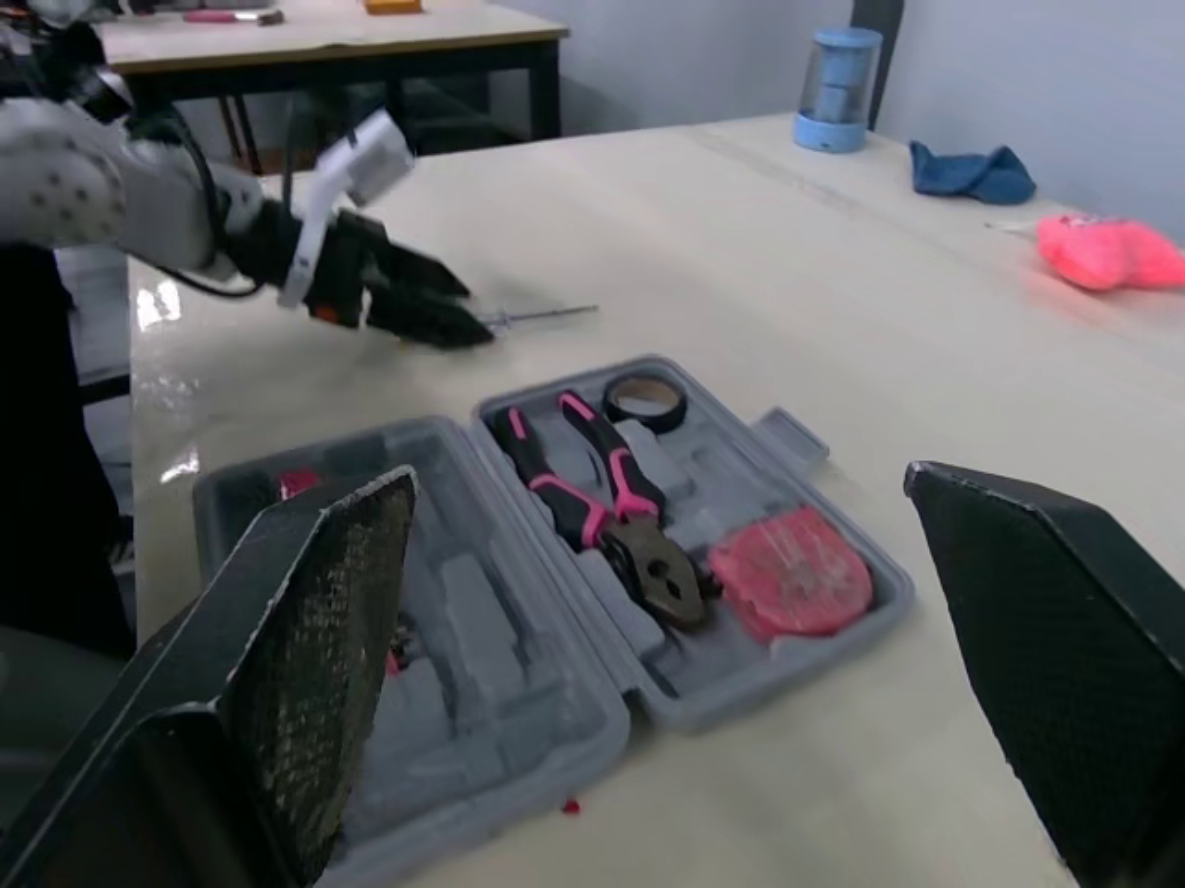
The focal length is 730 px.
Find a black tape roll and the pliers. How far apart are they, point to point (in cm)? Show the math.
Black tape roll: pixel (636, 387), depth ~ 38.6 cm
Pliers: pixel (660, 574), depth ~ 29.2 cm
Offset in the image plane ~ 8.2 cm
Depth offset = 38.6 - 29.2 = 9.4 cm
Total distance = sqrt(offset in the image plane**2 + depth offset**2) = sqrt(8.2**2 + 9.4**2) = 12.5 cm
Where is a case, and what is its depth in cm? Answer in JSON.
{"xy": [504, 720], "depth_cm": 24.7}
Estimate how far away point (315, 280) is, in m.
0.405
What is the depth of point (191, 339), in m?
0.459
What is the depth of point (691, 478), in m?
0.337
